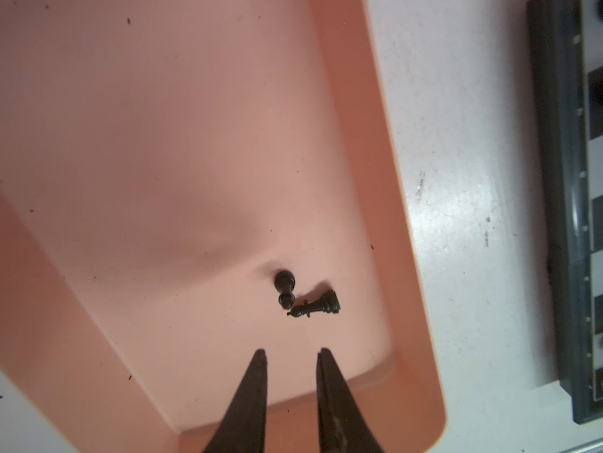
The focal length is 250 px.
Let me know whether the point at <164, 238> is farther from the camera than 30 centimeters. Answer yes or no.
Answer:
No.
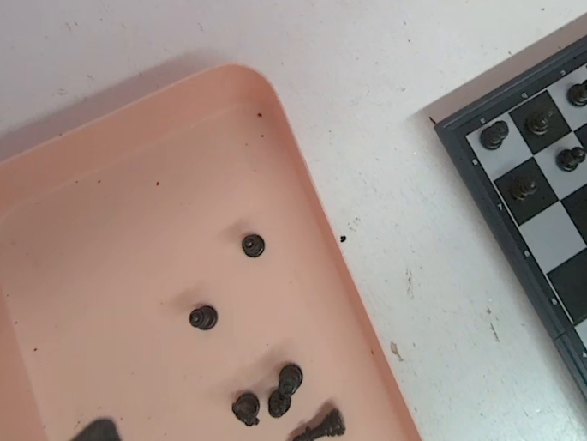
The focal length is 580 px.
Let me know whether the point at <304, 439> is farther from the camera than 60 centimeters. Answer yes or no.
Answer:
No.
